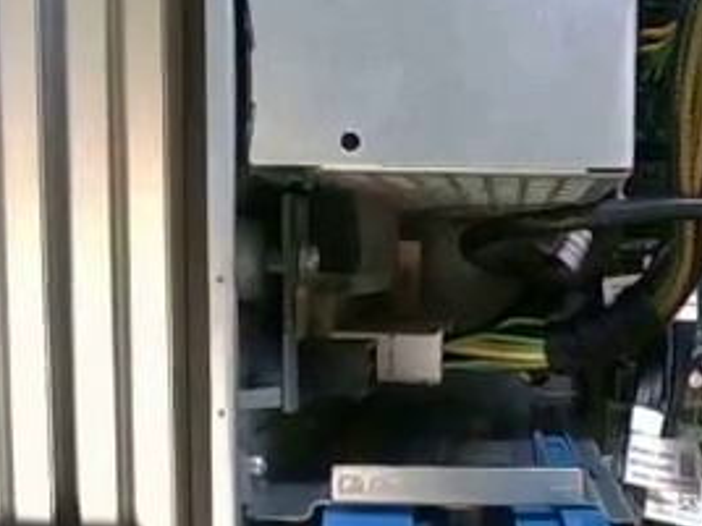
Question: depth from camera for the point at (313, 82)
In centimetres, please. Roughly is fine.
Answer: It's roughly 17 centimetres from the lens.

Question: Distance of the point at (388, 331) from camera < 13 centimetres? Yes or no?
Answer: No.

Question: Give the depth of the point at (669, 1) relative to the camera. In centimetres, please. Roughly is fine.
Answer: 28 centimetres or so.

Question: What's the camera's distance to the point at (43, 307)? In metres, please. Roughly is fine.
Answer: It's roughly 0.36 metres from the lens.

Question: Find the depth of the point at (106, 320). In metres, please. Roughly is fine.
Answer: Somewhere near 0.35 metres.

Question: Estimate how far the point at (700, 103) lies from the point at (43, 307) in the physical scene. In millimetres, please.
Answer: Estimated: 226 millimetres.

